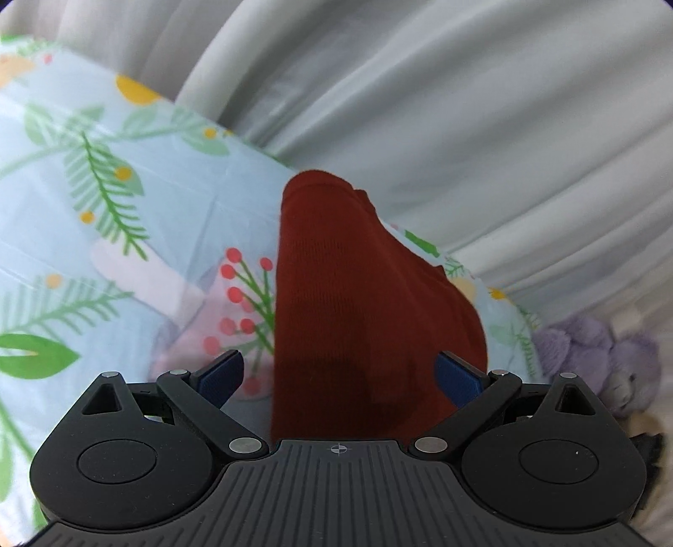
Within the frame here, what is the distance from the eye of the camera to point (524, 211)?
412mm

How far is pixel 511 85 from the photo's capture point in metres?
0.255

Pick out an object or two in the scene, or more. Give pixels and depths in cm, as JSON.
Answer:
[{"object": "floral cloth", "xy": [126, 236], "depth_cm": 16.1}]

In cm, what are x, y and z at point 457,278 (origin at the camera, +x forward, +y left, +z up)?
(40.5, -16.4, -0.2)

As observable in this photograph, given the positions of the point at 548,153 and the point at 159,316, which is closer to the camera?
the point at 159,316

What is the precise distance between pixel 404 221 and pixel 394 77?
0.741 ft

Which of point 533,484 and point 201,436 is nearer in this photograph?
point 533,484

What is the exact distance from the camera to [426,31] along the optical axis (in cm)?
22.2

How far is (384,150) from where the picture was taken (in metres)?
0.352

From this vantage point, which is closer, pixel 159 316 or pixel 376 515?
pixel 376 515

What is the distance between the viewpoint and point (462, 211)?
0.433m

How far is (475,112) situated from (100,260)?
0.373 metres

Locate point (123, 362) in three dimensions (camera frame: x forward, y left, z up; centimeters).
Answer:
(13.1, 11.0, -4.4)

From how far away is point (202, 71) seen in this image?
22.4cm

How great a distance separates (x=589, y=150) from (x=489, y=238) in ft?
0.747

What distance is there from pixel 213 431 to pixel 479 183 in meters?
0.424

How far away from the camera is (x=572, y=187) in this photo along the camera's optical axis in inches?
14.22

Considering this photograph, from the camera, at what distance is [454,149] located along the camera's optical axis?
34.2 centimetres
